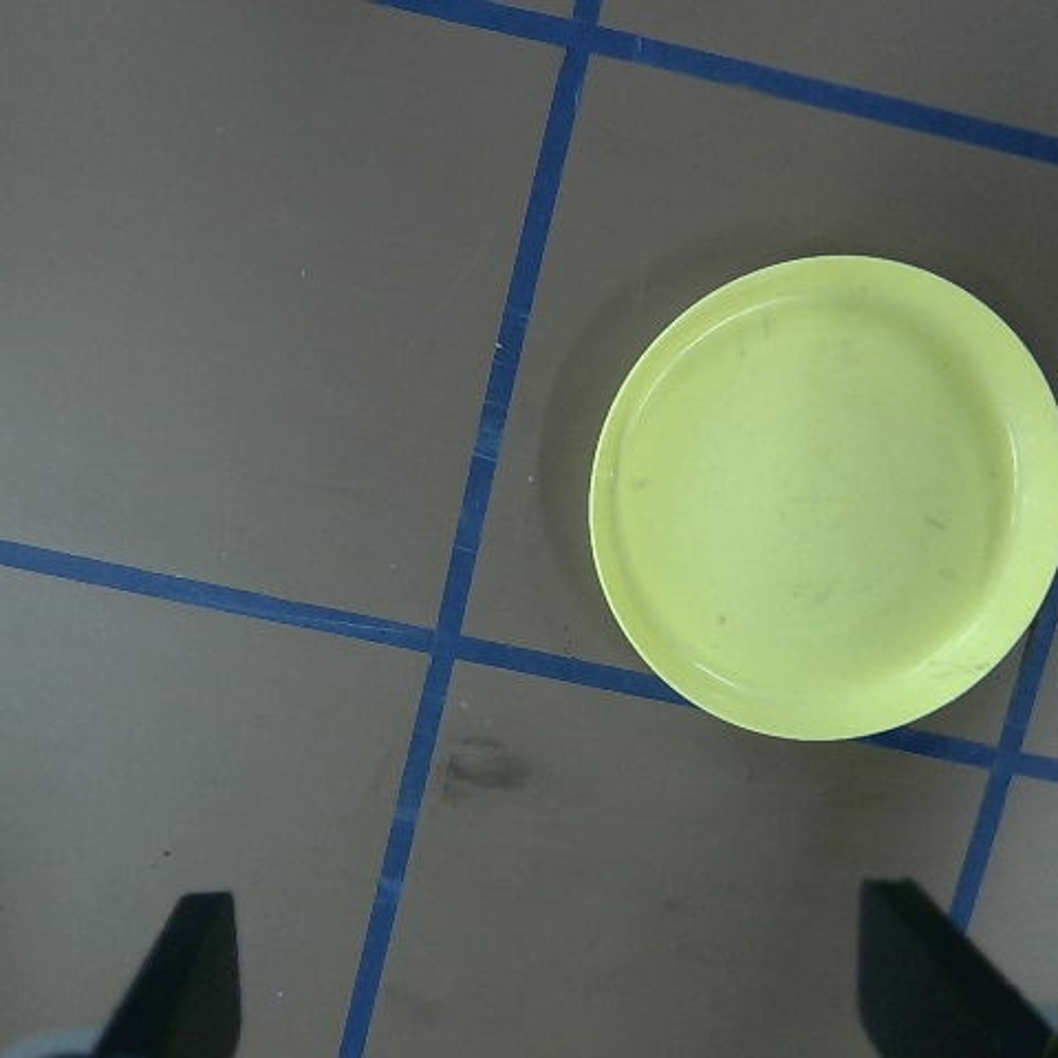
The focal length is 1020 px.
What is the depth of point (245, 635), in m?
0.405
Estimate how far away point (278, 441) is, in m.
0.396
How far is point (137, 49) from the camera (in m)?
0.376
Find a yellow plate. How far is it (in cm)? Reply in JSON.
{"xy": [834, 472], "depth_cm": 39.9}
